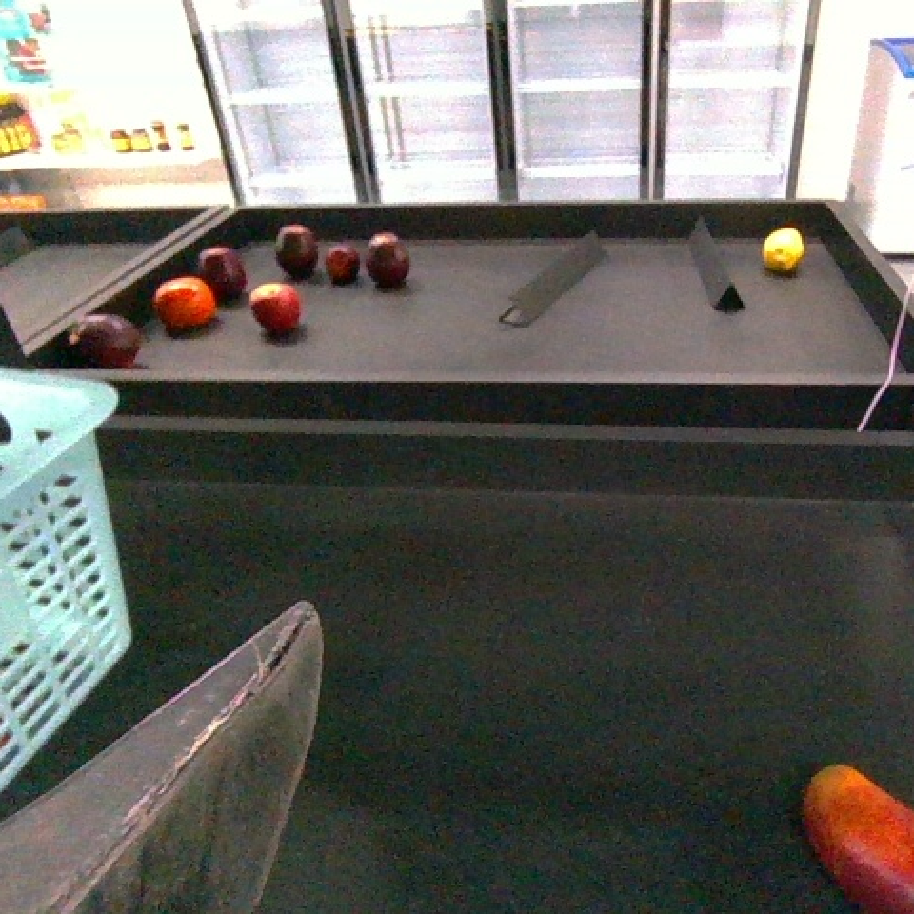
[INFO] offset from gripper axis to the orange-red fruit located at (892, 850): Right 17.5 cm, down 33.5 cm
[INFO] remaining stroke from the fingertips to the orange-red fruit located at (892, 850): 18.7 cm
